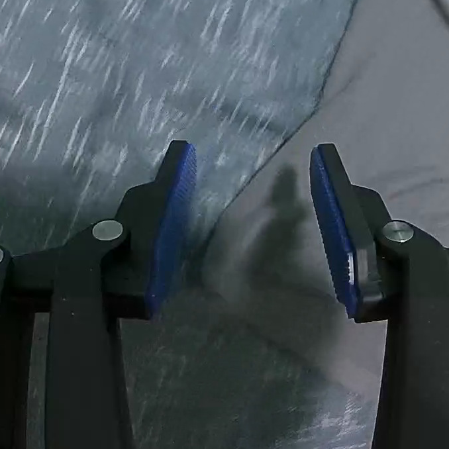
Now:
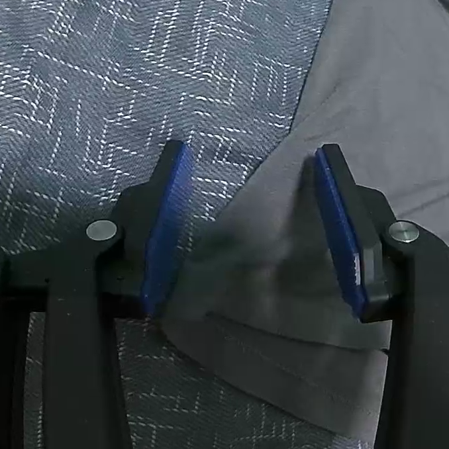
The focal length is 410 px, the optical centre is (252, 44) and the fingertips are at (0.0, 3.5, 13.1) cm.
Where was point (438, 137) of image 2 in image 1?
[432, 141]
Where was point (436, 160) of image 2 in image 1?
[428, 159]
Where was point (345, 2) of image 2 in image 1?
[360, 13]
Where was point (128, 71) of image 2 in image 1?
[185, 55]
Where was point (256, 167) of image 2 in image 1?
[275, 153]
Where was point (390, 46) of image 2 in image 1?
[395, 54]
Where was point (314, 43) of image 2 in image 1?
[336, 45]
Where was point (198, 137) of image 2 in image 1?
[238, 118]
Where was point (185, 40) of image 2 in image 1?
[234, 32]
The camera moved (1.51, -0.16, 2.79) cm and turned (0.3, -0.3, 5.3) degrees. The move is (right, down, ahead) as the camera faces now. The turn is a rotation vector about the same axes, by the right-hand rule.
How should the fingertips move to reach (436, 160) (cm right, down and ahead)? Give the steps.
Match in image 1: (428, 159)
Lens distortion: too large to triangulate
Depth by eye ≈ 15.7 cm
Right of the camera ≈ 7.8 cm
Down from the camera ≈ 5.0 cm
From the fingertips = (right, down, depth) - fingertips = (7.8, 5.0, 15.7) - (0.0, 3.5, 13.1) = (7.8, 1.5, 2.6) cm
Would the fingertips close on that exact spot? no
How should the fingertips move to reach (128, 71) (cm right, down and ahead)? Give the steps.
Match in image 1: (185, 55)
Lens distortion: small
Corrected for the turn = (185, 55) rotated by (-0.3, 0.3, -5.3) degrees = (189, 63)
Disparity in x = 189 - 128 = 61 px
Pixels from centre = 189 - 252 = -63 px
Depth = (focal length × move right - pixels from centre × move ahead) / disparity = (410 × 1.51 - (-63) × 2.79) / 61 = (619.1 - (-175.77)) / 61 = 794.87 / 61 = 13.0 cm
Right of the camera ≈ -4.1 cm
Down from the camera ≈ 0.9 cm
From the fingertips = (right, down, depth) - fingertips = (-4.1, 0.9, 13.0) - (0.0, 3.5, 13.1) = (-4.1, -2.6, -0.1) cm
Would the fingertips close on that exact spot? no
